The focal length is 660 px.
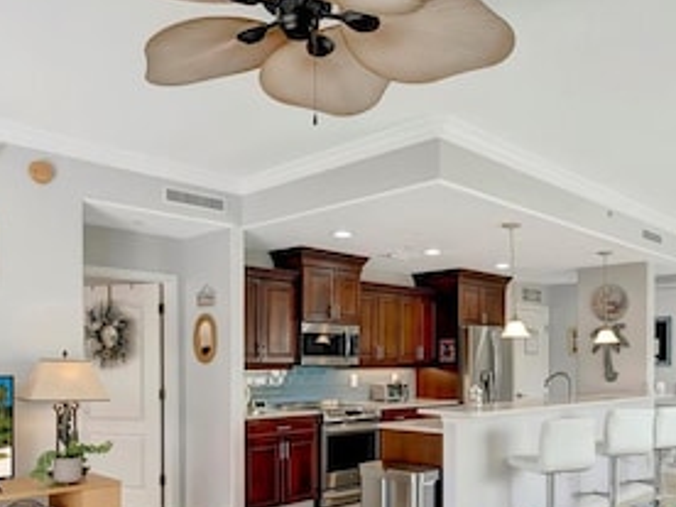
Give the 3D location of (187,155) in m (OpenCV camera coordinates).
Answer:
(-1.05, -0.65, 4.86)

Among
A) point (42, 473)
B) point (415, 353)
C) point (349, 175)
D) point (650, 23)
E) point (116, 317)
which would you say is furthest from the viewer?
point (415, 353)

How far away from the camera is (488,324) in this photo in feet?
27.9

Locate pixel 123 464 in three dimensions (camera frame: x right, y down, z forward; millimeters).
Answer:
(-1905, 1898, 5717)

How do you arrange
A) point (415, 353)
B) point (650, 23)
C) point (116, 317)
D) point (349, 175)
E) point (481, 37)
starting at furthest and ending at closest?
point (415, 353), point (116, 317), point (349, 175), point (650, 23), point (481, 37)

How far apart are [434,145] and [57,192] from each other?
8.03 feet

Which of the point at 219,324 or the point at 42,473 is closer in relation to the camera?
the point at 42,473

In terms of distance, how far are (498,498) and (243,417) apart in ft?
7.17

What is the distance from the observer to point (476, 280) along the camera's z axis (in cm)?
839

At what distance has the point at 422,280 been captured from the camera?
27.8 ft

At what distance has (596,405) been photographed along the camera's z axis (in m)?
5.80

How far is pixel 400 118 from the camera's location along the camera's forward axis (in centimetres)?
407

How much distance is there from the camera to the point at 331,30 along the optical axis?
2336mm

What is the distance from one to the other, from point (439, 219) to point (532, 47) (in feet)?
6.91

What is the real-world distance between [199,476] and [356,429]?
5.51ft

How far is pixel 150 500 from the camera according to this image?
564 cm

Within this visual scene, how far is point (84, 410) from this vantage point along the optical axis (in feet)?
18.6

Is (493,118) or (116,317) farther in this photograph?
(116,317)

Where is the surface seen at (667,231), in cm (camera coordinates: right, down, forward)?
(351, -20, 696)

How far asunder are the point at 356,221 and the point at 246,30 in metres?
3.16

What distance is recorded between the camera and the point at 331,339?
684cm

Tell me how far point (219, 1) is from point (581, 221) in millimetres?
4189

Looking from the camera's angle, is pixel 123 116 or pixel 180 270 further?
pixel 180 270
